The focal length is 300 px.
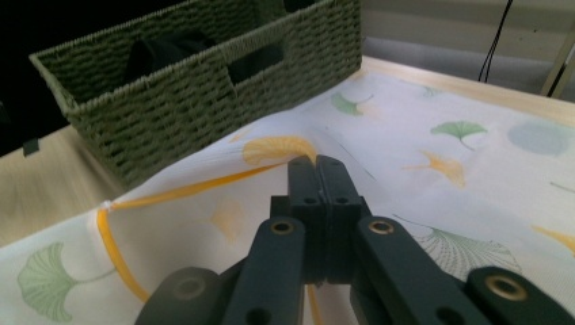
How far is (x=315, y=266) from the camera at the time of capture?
7.9 centimetres

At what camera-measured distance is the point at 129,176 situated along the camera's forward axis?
294mm

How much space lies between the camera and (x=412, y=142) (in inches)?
12.61

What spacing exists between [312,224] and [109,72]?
0.506m

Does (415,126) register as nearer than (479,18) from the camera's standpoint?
Yes

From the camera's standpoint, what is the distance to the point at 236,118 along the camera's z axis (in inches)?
13.68

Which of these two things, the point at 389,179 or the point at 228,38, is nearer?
the point at 389,179

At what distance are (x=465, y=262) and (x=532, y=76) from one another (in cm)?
129.6

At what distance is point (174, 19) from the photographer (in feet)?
1.627

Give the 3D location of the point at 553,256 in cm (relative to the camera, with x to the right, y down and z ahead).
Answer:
(19.1, 6.8, 21.0)

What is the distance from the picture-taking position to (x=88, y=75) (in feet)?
1.469

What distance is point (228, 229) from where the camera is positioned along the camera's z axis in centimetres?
20.2

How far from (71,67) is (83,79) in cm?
2.2

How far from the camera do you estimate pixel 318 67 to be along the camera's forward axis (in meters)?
0.397

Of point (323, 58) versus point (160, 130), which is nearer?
point (160, 130)

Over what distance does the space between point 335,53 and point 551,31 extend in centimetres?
109.5

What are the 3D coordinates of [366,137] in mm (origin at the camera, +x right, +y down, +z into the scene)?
(92, -28, 339)
